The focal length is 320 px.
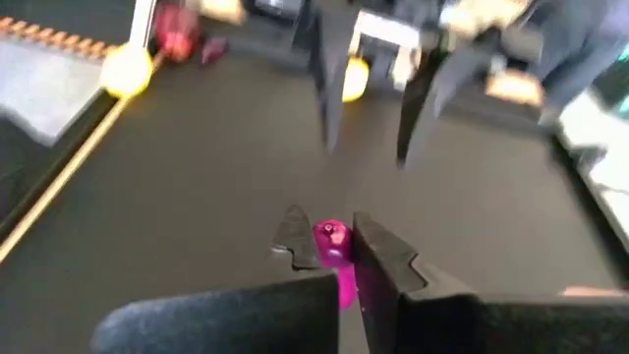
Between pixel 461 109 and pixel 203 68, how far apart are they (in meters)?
0.473

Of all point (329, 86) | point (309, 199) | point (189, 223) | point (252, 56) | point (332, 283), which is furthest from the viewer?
point (252, 56)

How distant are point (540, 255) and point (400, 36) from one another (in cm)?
39.4

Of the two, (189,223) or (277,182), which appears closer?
(189,223)

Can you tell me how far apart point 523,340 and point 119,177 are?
0.405 metres

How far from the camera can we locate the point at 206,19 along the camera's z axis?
1.908 ft

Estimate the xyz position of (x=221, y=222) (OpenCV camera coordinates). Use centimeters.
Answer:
(-10.1, 4.9, 34.8)

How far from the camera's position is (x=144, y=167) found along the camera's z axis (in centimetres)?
37.5

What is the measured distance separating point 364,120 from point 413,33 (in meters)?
0.325

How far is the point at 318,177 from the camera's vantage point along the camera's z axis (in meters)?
0.428

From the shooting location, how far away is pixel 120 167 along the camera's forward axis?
1.209 ft

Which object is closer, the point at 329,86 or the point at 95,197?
the point at 329,86

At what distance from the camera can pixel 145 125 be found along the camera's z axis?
41.6 centimetres

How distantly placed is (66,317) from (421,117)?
1.044ft

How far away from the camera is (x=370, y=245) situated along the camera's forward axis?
9.0 cm

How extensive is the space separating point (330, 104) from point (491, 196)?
0.398m

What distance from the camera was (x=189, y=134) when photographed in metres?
0.422

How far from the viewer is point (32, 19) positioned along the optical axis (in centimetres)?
49.1

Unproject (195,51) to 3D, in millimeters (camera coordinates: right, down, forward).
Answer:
(-198, -208, 525)

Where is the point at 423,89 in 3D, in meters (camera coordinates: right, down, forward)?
(0.070, -0.057, 0.208)

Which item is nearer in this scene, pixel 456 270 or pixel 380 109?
pixel 456 270

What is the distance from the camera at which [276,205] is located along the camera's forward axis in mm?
382

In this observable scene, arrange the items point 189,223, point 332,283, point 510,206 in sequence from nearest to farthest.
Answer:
point 332,283 < point 189,223 < point 510,206
